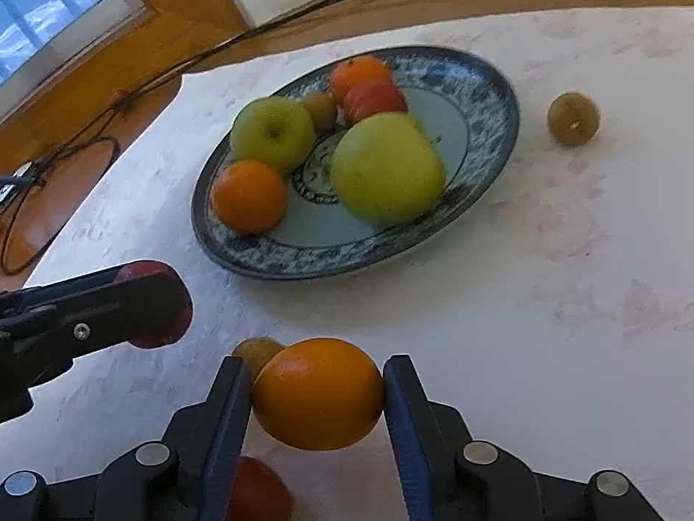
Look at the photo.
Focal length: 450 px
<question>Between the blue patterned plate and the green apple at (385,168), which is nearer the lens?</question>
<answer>The green apple</answer>
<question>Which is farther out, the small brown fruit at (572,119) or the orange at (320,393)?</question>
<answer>The small brown fruit</answer>
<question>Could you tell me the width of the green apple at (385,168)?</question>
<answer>4.0 centimetres</answer>
